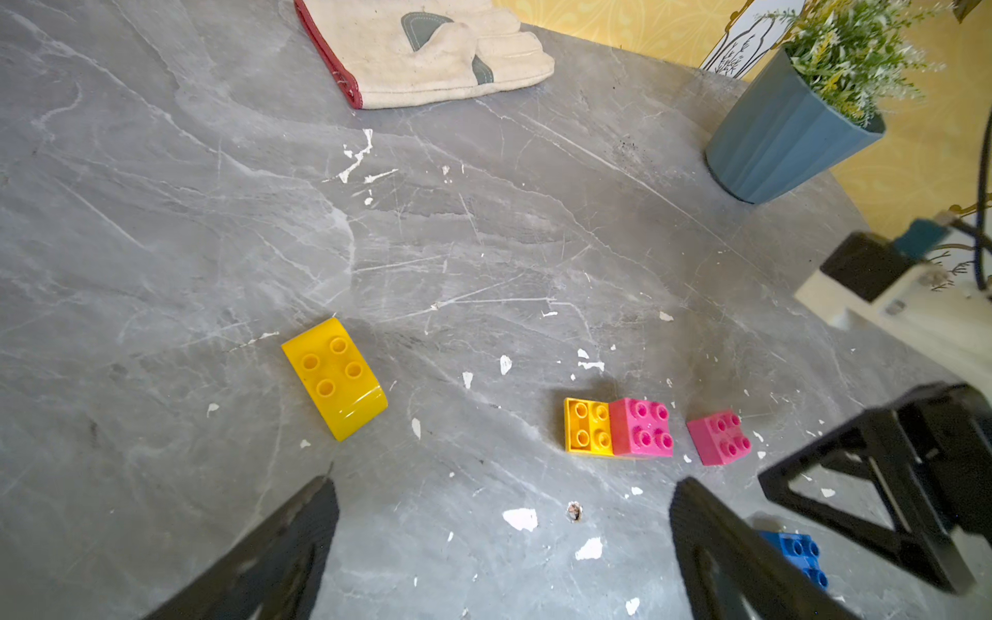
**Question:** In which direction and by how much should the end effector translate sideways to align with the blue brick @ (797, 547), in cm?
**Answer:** Right 19.4 cm

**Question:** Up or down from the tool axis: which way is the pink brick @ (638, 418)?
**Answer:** Down

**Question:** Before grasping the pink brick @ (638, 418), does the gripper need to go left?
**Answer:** Nope

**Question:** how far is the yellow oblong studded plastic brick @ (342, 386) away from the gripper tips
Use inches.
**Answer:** 5.1 in

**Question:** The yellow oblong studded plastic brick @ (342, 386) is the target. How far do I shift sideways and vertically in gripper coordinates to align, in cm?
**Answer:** Left 8.6 cm / down 3.8 cm

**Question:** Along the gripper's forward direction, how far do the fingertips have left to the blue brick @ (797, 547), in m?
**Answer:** 0.070 m

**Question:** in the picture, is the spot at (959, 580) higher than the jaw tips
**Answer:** Nope

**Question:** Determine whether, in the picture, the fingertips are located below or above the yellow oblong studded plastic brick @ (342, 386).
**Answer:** Below

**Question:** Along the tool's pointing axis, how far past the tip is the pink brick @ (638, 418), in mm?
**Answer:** 101 mm

